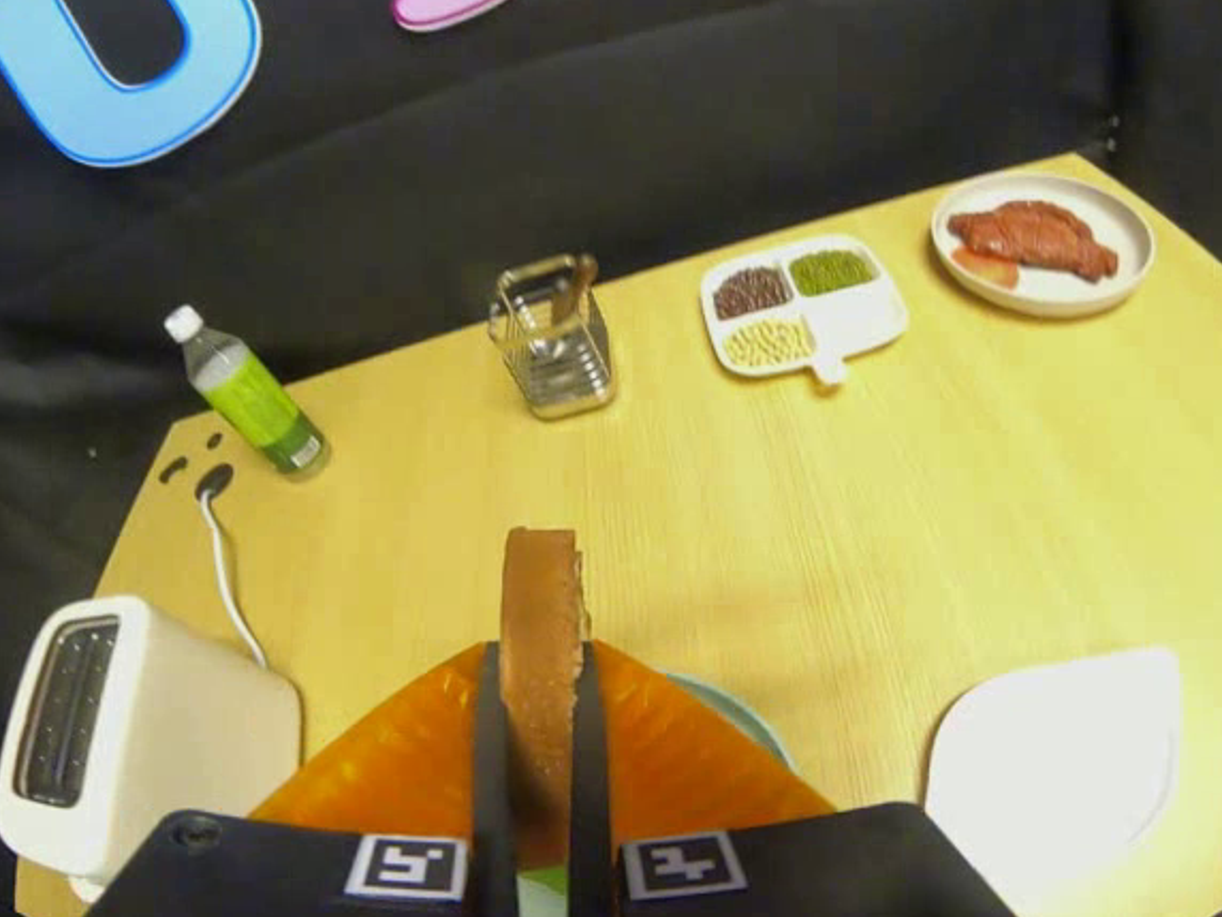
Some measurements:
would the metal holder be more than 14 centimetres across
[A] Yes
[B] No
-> B
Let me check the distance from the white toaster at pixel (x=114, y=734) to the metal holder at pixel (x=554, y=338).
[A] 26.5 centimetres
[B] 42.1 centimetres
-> B
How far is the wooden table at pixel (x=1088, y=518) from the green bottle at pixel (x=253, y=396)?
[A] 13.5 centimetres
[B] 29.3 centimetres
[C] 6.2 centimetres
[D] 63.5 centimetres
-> D
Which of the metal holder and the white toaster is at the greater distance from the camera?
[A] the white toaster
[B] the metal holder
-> B
